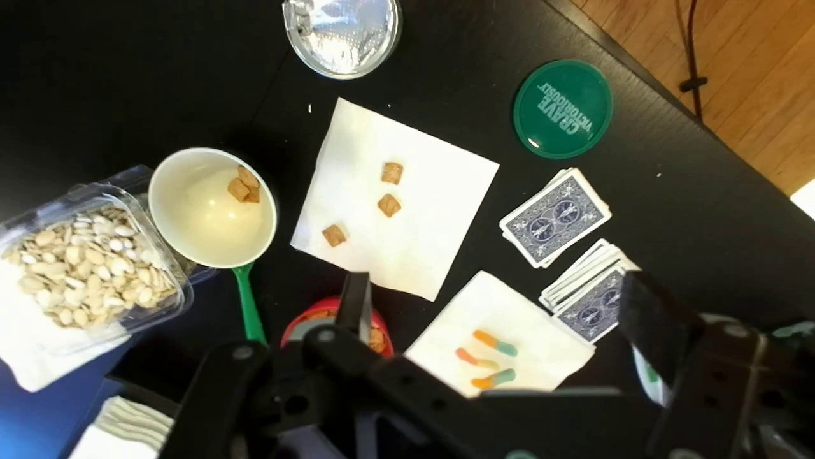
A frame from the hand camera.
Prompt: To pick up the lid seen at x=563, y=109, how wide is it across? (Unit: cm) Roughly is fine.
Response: Something like 9 cm.

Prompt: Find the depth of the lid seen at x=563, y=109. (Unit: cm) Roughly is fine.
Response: Its depth is about 43 cm.

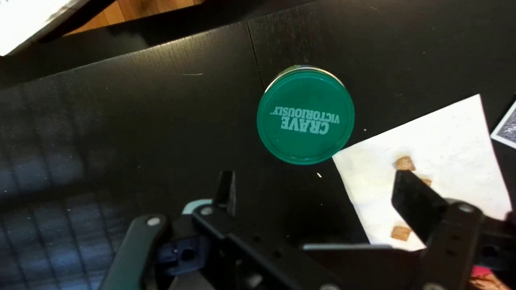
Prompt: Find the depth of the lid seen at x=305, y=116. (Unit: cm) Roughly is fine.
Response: Its depth is about 27 cm.

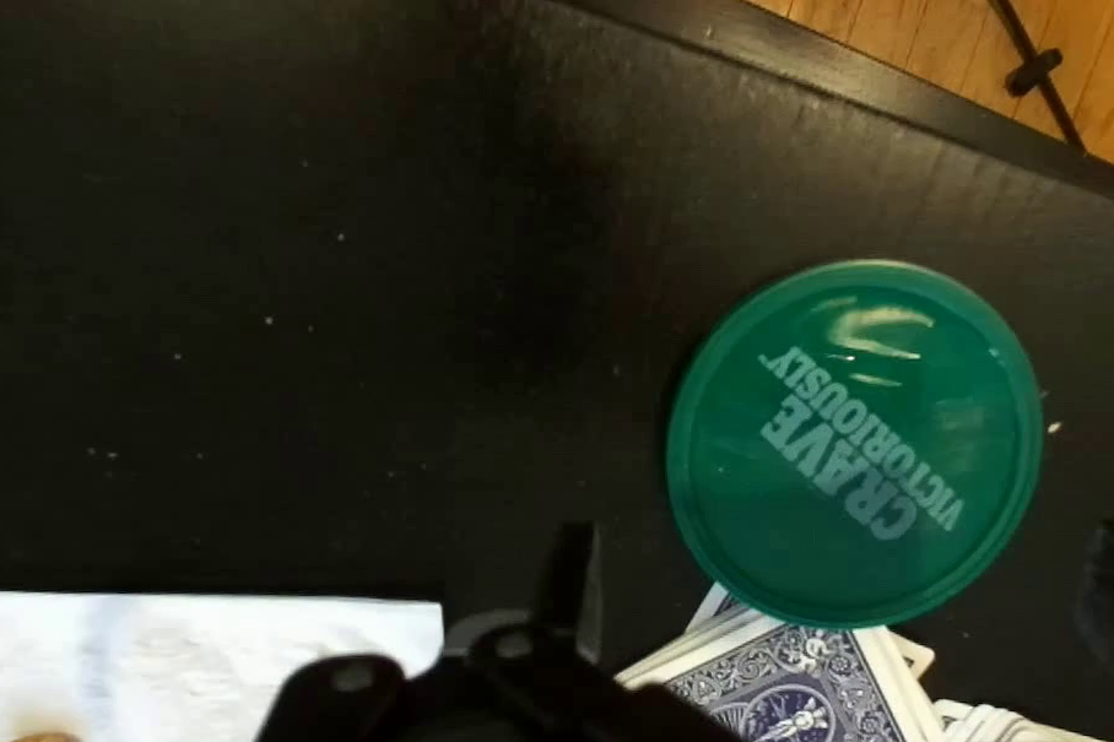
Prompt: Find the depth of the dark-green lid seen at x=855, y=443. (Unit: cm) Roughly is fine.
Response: Its depth is about 21 cm.

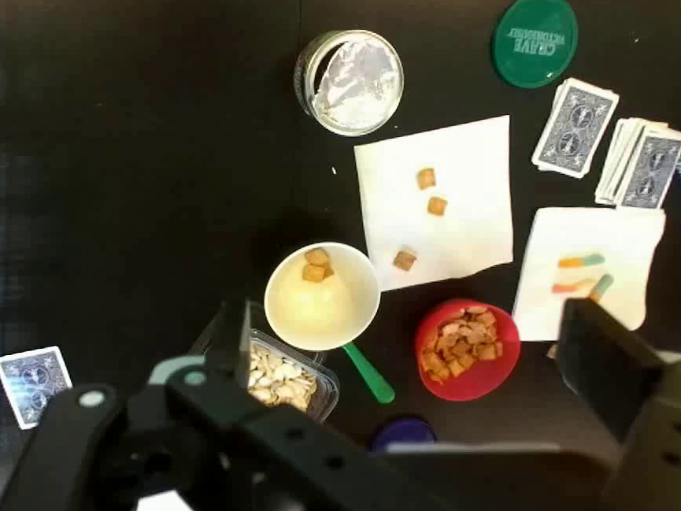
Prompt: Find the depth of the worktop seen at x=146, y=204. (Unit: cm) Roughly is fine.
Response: Its depth is about 56 cm.

